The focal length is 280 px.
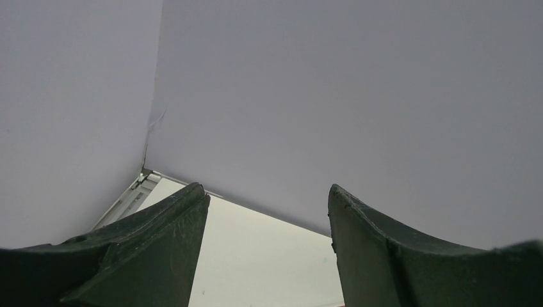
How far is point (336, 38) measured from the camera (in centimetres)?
47.4

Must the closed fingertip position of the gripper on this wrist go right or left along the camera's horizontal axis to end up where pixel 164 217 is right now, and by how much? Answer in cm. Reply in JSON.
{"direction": "left", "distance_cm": 3.4}

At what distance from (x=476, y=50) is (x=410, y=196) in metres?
0.315

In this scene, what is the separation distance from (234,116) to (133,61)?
0.212m

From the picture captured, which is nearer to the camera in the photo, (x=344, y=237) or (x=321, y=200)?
(x=344, y=237)

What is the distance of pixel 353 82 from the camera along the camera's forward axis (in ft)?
1.670

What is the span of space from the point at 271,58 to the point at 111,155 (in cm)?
35.2

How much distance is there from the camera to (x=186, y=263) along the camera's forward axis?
11.5cm

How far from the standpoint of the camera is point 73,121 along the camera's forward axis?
379 millimetres

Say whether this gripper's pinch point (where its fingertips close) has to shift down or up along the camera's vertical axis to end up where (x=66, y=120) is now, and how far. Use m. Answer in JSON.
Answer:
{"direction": "up", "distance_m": 0.064}

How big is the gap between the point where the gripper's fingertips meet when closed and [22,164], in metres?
0.335

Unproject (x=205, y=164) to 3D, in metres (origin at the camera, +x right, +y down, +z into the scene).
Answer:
(-0.168, 0.019, 0.674)

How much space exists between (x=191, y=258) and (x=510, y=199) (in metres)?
0.713

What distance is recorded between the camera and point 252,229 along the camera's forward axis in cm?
65.6

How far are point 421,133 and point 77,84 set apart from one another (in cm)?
57.4

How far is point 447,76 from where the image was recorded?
1.562ft

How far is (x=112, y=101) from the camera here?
454 mm

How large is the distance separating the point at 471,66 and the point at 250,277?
0.556m

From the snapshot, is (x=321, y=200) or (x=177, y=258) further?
(x=321, y=200)

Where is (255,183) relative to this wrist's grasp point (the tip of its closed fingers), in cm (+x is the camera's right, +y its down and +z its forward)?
(-4.4, 4.8, 52.9)

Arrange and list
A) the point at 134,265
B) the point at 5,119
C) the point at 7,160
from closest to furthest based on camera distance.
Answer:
the point at 134,265 → the point at 5,119 → the point at 7,160

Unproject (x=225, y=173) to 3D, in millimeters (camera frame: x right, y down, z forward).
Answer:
(-123, 41, 678)

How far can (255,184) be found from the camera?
0.680 meters

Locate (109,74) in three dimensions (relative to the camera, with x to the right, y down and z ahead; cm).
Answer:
(-25.2, -12.5, 41.9)

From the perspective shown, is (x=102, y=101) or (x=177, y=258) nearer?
(x=177, y=258)

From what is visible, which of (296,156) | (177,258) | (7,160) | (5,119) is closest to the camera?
(177,258)

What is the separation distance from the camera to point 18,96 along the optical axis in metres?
0.281
